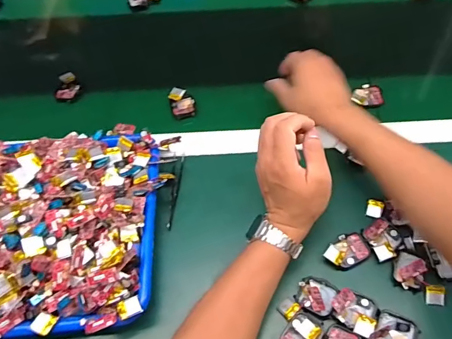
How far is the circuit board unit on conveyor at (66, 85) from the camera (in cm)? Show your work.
Edge pixels: (68, 71), (68, 102)
True size ~ 4.9 cm
Size in the image = 102 - 71 = 31 px
Focal length ~ 370 px
Distance from the camera = focal length * true size / size in the image = 370 * 4.9 / 31 = 58.5 cm
